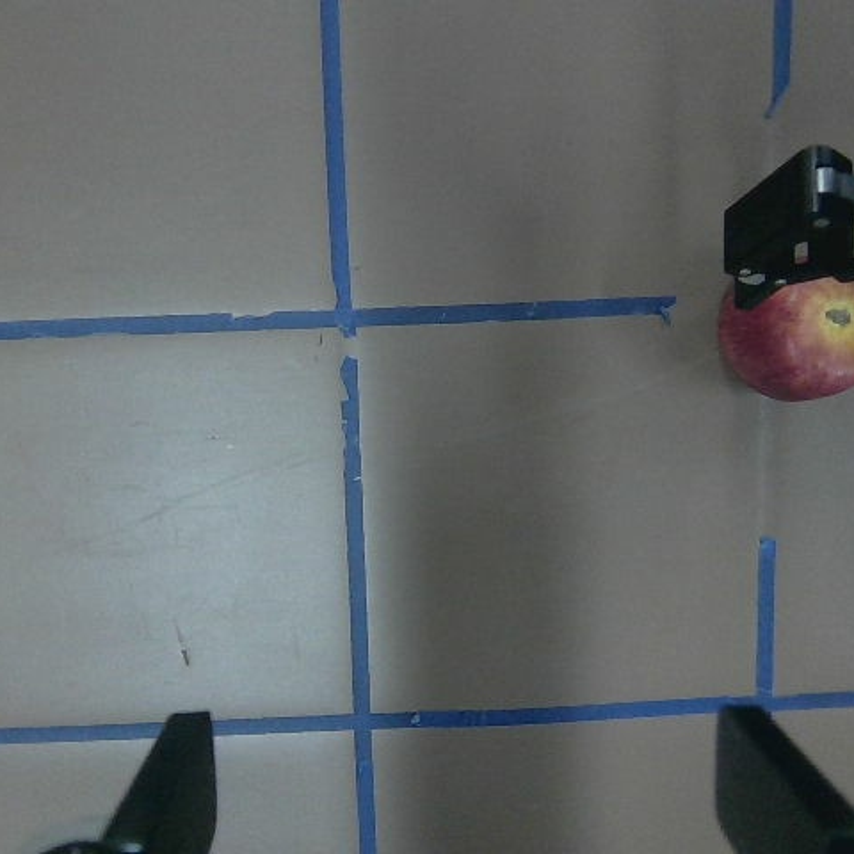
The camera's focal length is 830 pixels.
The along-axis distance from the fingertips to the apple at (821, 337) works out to 0.249m.
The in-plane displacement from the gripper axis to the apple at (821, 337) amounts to 0.190m to the right and 0.075m up.
